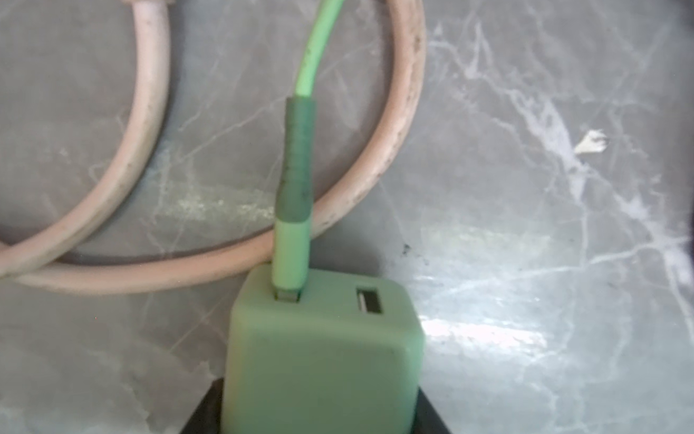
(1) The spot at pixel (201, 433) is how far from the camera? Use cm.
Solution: Approximately 7.4 centimetres
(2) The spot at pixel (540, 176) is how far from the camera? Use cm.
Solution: Approximately 9.6 centimetres
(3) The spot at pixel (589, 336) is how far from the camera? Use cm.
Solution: Approximately 10.8 centimetres
